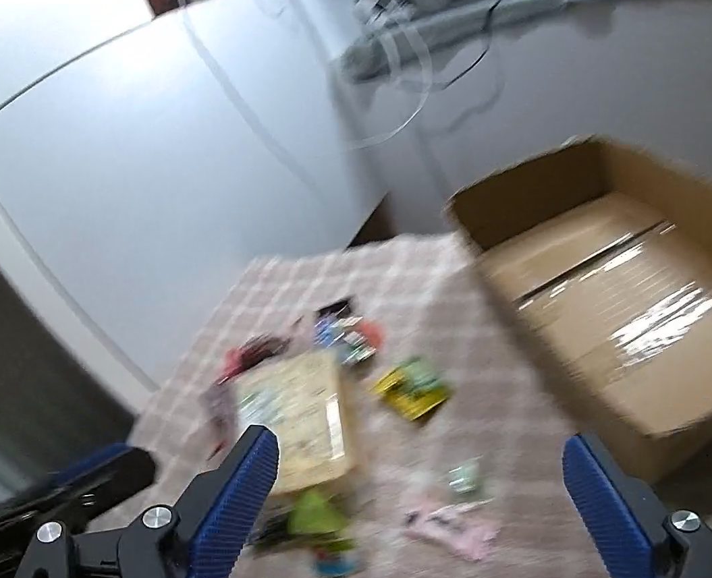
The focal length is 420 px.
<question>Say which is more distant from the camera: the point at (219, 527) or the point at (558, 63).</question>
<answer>The point at (558, 63).</answer>
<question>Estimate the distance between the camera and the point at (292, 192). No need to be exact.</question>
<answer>27 inches.</answer>
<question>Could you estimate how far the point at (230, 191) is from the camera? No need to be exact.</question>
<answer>23 inches.</answer>
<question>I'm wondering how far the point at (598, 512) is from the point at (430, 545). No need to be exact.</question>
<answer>5 inches.</answer>
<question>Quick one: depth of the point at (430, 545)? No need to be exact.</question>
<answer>7 inches.</answer>
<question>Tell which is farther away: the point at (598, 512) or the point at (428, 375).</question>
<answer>The point at (428, 375).</answer>
